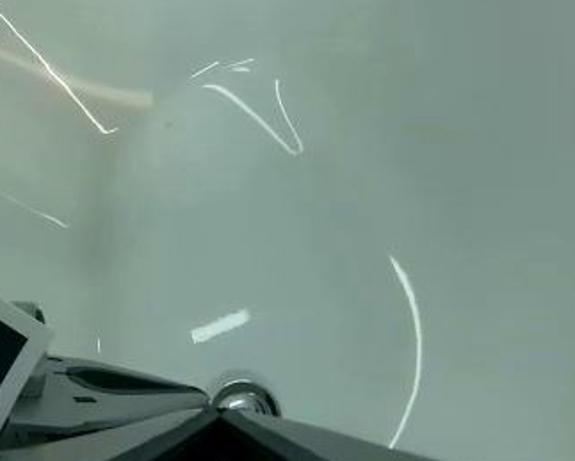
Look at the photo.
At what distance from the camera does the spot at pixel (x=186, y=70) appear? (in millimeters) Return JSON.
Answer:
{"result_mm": 503}
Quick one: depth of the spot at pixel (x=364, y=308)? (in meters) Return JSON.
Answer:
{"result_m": 0.195}
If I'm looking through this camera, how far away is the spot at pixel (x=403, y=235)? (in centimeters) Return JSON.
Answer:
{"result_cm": 20.7}
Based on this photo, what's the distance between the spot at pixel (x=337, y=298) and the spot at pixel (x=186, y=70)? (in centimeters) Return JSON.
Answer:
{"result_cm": 54.0}
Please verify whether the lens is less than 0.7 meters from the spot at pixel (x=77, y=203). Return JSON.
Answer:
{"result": true}
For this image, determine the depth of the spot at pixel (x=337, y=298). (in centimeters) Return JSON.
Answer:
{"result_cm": 20.3}
